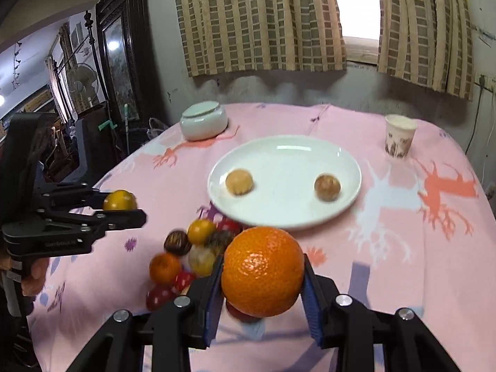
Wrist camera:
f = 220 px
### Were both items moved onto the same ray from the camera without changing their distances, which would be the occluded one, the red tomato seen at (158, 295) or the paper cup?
the paper cup

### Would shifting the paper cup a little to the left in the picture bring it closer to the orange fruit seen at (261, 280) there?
yes

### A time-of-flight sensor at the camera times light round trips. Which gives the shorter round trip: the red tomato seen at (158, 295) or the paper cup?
the red tomato

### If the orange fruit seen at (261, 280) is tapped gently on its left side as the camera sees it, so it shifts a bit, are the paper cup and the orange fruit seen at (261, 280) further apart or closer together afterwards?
closer together

